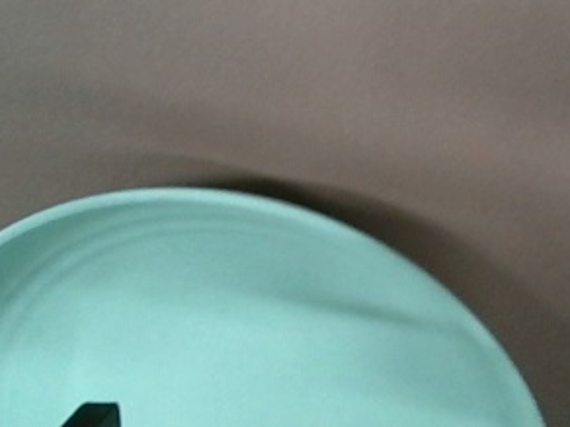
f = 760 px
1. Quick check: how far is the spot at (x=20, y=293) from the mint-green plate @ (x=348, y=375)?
approx. 10 centimetres
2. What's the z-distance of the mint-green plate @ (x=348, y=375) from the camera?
approx. 23 centimetres
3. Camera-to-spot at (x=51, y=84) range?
approx. 22 centimetres
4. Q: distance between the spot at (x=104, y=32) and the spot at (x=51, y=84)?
approx. 2 centimetres
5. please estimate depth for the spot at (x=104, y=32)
approx. 21 centimetres
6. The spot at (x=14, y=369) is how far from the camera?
approx. 25 centimetres
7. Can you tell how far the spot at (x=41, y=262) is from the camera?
approx. 23 centimetres
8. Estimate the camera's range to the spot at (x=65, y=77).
approx. 22 centimetres
